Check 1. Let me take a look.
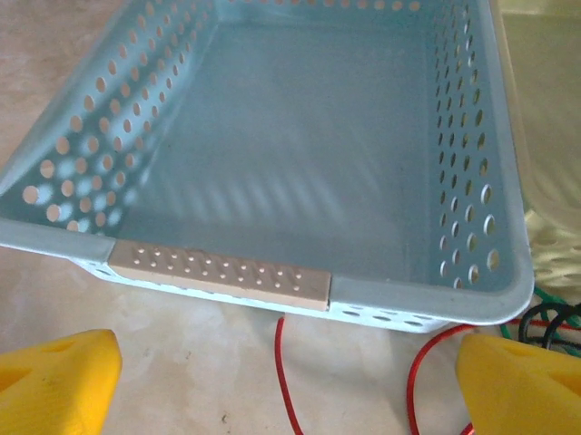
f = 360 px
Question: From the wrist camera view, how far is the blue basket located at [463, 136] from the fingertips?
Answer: It's 15.3 cm.

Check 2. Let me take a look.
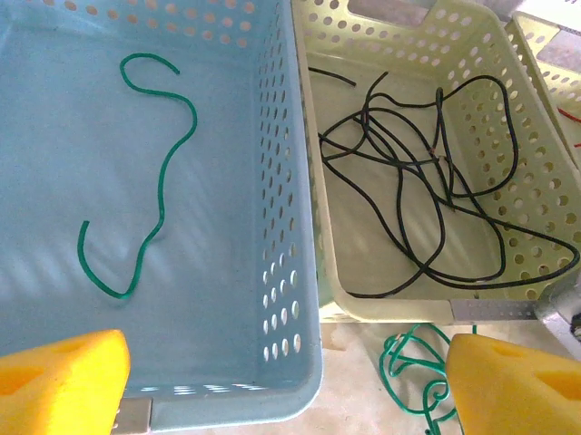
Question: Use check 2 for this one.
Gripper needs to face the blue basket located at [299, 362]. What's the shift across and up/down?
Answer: 0.5 cm to the right and 5.1 cm down, roughly.

